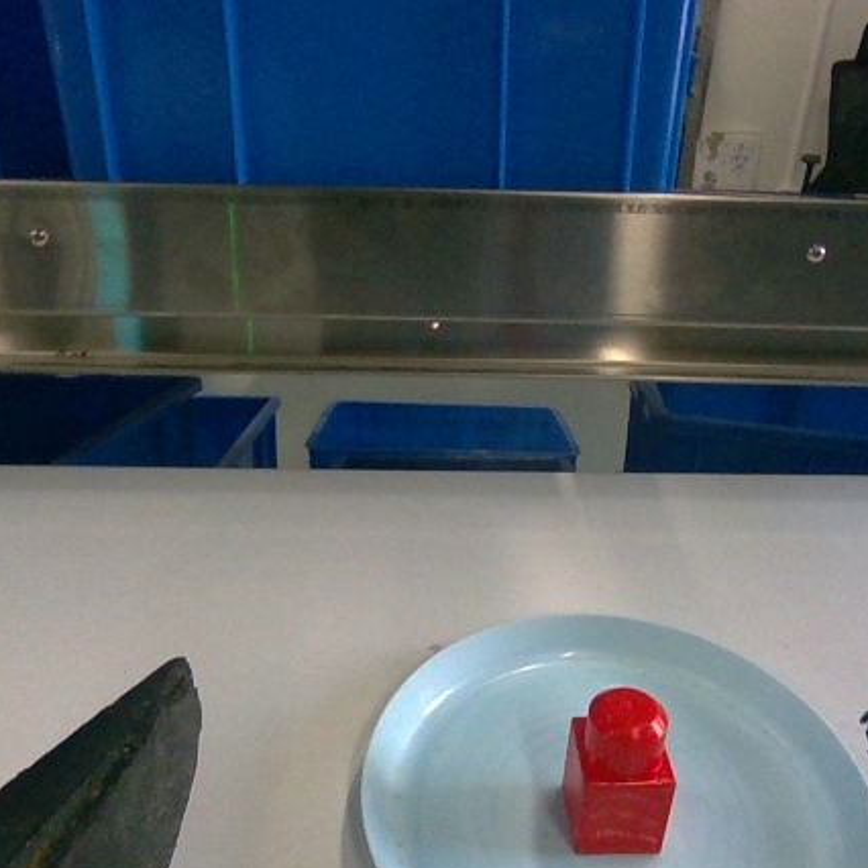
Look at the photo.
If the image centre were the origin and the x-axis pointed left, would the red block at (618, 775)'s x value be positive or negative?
negative
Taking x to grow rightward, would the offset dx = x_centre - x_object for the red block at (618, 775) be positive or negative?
negative
